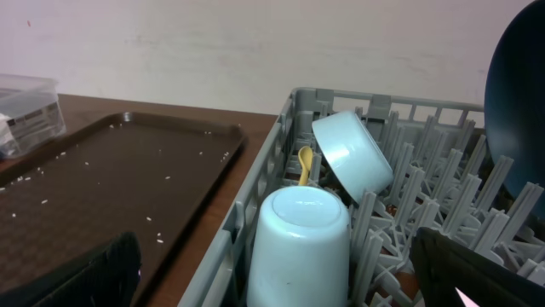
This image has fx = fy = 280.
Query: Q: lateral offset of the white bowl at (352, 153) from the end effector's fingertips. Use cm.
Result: right by 8.4
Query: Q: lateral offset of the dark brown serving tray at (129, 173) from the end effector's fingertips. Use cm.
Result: left by 21.3
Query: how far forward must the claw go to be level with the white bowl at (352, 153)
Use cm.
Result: 18.8
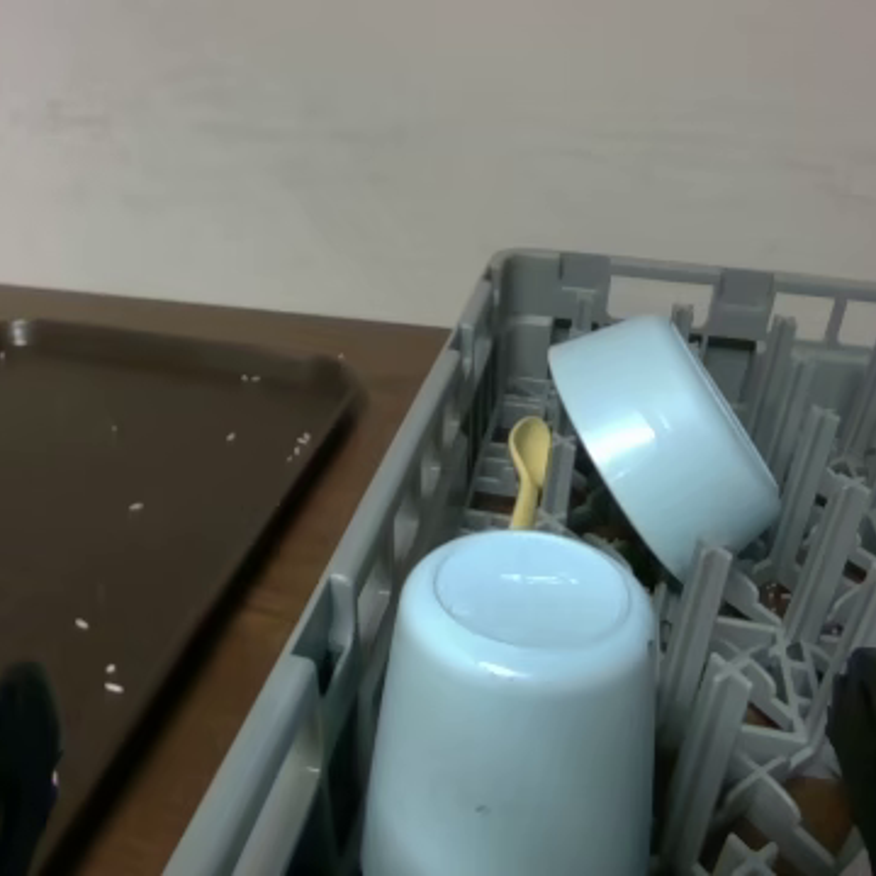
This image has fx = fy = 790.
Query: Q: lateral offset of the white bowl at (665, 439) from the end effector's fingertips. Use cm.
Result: right by 8.4
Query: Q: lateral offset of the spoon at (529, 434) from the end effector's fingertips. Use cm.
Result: right by 5.1
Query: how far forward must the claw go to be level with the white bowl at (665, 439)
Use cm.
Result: 18.7
